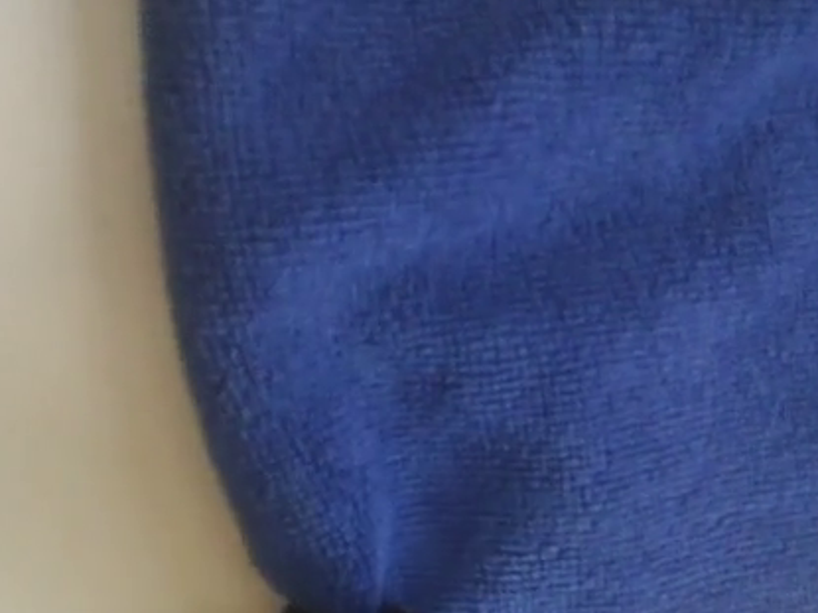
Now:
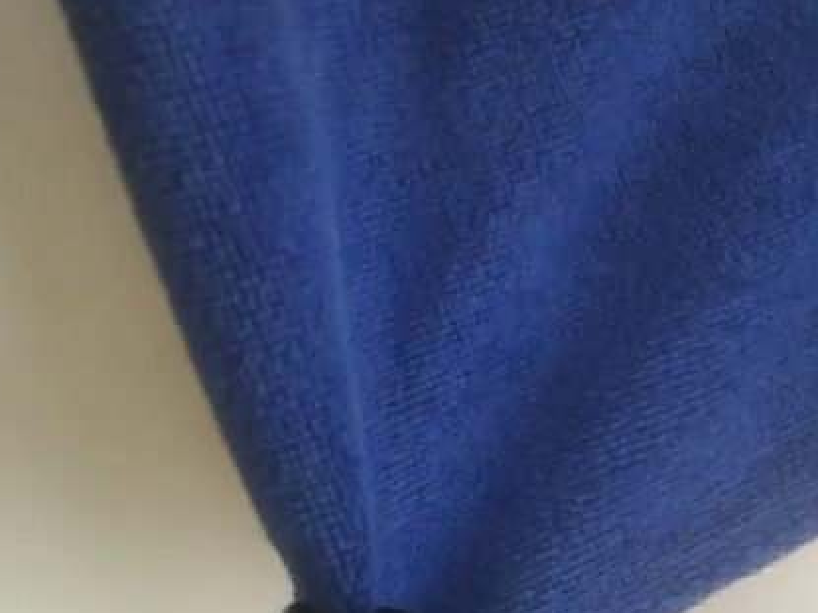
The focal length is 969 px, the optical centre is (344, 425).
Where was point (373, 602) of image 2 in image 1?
on the gripper
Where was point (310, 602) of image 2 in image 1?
on the gripper
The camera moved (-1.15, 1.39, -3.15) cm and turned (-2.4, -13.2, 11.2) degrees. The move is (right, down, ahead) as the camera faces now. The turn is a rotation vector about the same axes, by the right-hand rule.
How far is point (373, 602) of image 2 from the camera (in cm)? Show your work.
Same point in image 1: it moves with the camera, so can't triangulate
Depth ~ 11.7 cm
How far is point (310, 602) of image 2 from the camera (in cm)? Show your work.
Same point in image 1: it moves with the camera, so can't triangulate
Depth ~ 11.5 cm
